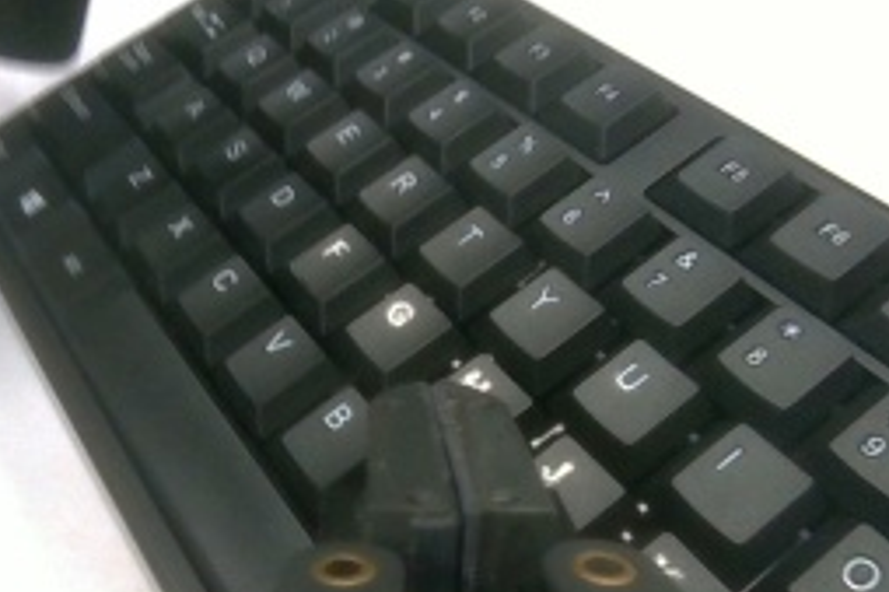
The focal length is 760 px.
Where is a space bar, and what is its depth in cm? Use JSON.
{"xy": [225, 513], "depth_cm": 11.8}
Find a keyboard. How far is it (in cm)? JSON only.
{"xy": [362, 190], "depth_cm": 14.7}
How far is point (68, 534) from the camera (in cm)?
14.1
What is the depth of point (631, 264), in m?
0.12
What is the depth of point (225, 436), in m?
0.12
